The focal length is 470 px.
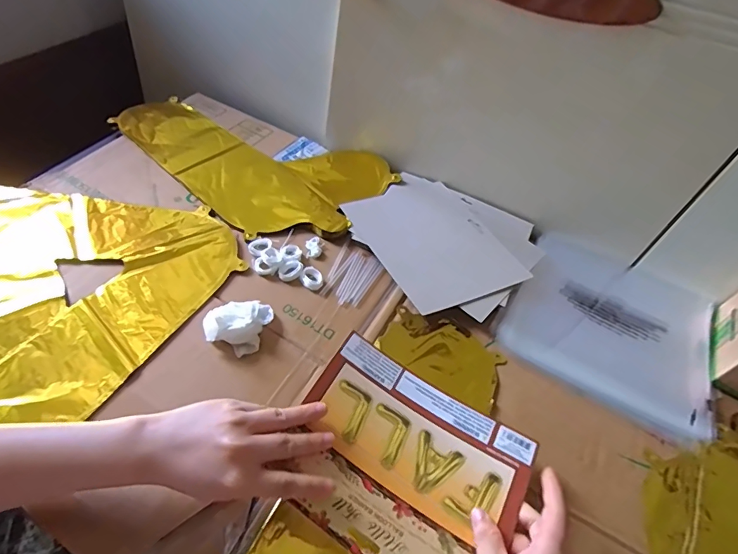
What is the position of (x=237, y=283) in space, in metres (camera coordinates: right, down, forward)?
(-0.153, 0.007, 0.520)

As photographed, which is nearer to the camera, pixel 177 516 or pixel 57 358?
pixel 177 516

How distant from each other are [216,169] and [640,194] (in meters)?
0.57

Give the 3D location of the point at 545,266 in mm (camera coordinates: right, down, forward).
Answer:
(215, -13, 614)

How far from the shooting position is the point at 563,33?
2.020ft

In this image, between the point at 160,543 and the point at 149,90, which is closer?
the point at 160,543

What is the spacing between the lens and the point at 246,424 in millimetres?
340

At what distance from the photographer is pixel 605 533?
419 mm

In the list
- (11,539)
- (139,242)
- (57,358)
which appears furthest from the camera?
(11,539)

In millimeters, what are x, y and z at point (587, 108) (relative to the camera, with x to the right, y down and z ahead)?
(281, -221, 654)

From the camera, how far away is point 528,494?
15.81 inches

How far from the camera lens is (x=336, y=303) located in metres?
0.53

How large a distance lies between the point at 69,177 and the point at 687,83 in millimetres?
797

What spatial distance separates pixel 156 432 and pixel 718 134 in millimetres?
701

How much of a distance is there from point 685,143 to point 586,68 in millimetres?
152

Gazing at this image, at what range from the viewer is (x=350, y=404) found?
41.1cm

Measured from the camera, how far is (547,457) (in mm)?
455

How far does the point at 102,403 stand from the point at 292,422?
0.624ft

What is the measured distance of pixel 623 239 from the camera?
0.67 m

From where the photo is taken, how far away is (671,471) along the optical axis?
0.48 m

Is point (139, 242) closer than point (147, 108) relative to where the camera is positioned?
Yes

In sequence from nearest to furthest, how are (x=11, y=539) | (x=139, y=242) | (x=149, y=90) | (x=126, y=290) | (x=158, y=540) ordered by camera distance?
(x=158, y=540) → (x=126, y=290) → (x=139, y=242) → (x=11, y=539) → (x=149, y=90)

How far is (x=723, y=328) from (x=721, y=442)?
14.9 cm
